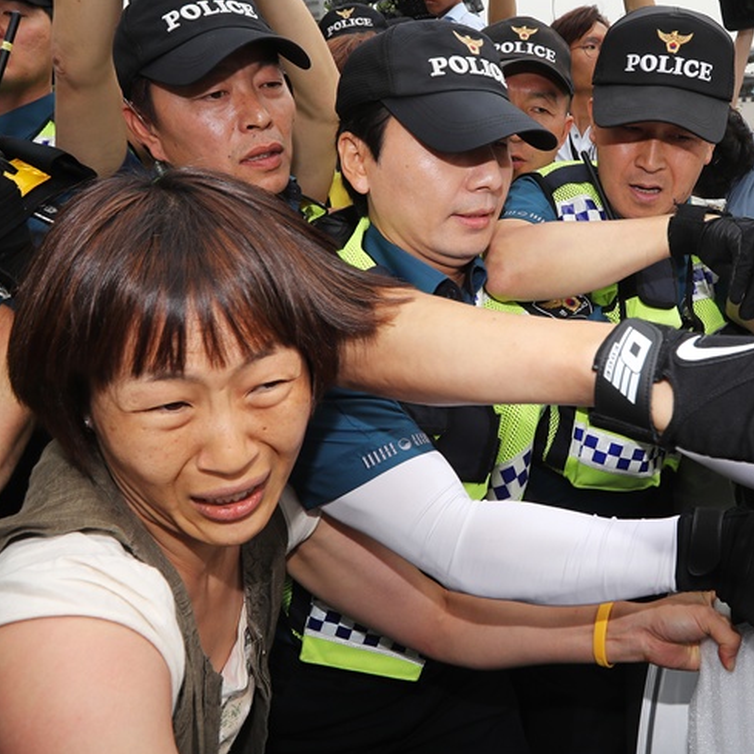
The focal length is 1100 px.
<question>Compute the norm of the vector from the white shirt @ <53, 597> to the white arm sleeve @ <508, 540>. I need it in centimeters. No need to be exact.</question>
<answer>~37 cm</answer>
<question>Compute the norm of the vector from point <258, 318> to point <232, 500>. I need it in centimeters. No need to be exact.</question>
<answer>~13 cm</answer>
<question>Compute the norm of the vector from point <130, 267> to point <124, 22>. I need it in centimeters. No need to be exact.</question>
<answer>~70 cm</answer>
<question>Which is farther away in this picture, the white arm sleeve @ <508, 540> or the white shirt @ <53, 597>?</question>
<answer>The white arm sleeve is more distant.</answer>
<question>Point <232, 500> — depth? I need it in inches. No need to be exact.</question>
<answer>Maybe 30 in.</answer>
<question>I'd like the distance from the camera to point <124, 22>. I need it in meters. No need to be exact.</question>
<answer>It's 1.31 m away.</answer>
